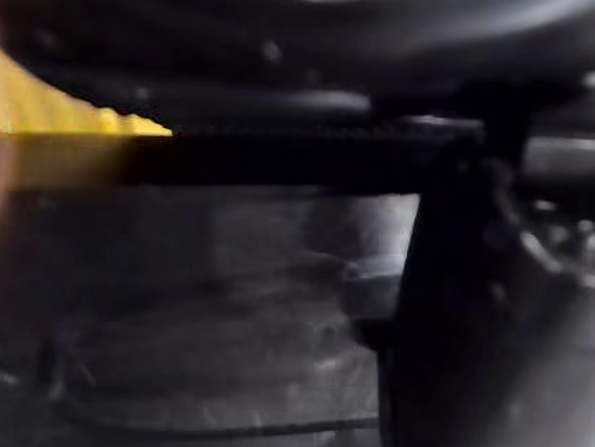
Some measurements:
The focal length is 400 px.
<question>What's the range from the camera to the spot at x=57, y=151?</question>
<answer>3.2 in</answer>
<question>Where along the depth axis is the spot at x=494, y=420, counting from the camera?</question>
<answer>2.3 in</answer>
<question>Order the spot at x=68, y=188 and the spot at x=33, y=379 by distance to the camera: which is closest?</question>
<answer>the spot at x=68, y=188</answer>
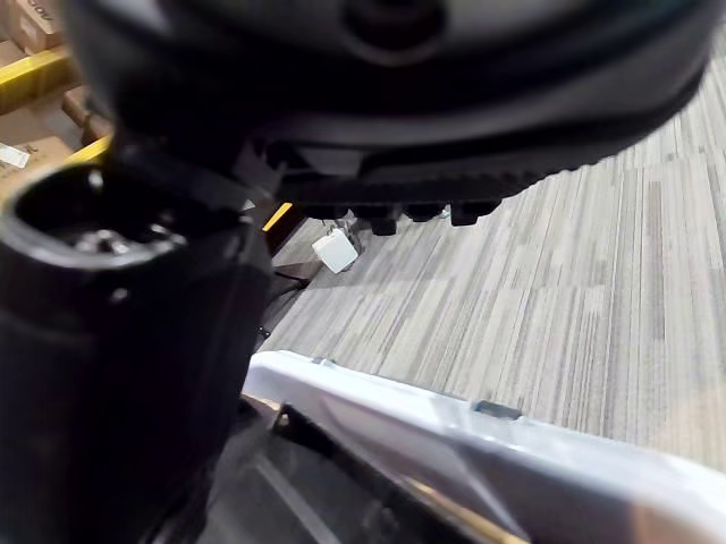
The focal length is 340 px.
<question>What's the range from the camera to the spot at x=445, y=416?</question>
<answer>7.9 in</answer>
<question>Where along the depth axis is the spot at x=604, y=466, counting from the camera?</question>
<answer>5.7 in</answer>
<question>Order the spot at x=547, y=337 and the spot at x=587, y=385 by distance to the camera: which is closest?</question>
<answer>the spot at x=587, y=385</answer>
